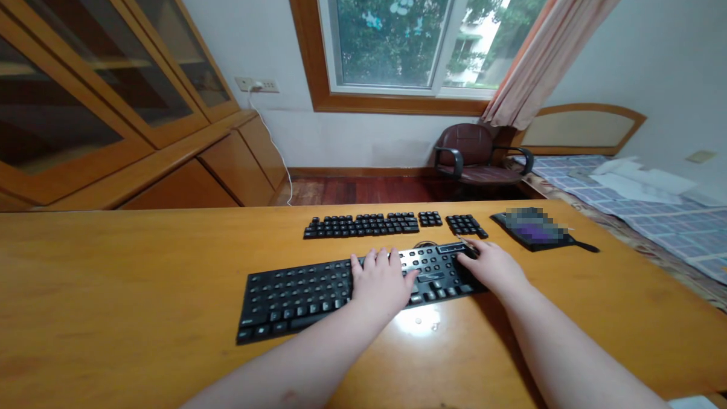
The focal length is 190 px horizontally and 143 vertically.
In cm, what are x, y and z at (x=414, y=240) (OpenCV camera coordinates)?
(12.2, 11.6, 44.6)

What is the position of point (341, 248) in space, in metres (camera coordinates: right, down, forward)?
(-0.050, 0.133, 0.434)

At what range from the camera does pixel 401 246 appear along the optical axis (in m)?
0.438

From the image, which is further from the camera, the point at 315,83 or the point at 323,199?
the point at 323,199

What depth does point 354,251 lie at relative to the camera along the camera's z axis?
16.86 inches

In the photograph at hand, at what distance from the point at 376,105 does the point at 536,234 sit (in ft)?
4.780

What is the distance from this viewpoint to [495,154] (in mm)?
1505

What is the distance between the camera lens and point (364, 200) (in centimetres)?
159.4

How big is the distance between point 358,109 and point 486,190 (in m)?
1.470

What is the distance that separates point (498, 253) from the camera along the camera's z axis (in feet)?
1.042

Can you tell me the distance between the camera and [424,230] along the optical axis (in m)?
0.466

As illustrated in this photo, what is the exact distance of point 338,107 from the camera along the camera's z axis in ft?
4.640

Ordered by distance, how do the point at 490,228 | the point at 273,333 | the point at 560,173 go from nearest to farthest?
the point at 273,333, the point at 490,228, the point at 560,173

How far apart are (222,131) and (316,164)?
1012 mm

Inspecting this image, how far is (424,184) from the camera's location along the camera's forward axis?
192.5cm

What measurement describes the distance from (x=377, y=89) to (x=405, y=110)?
0.277 m

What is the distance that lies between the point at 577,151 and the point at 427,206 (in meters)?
2.005

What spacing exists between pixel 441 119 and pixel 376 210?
4.779 feet

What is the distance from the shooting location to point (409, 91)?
1276 mm

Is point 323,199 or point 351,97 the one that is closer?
point 351,97

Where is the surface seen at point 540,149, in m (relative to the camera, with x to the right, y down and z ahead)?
(1.506, -0.625, 1.484)

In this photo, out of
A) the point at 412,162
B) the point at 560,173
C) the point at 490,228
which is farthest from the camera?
the point at 412,162
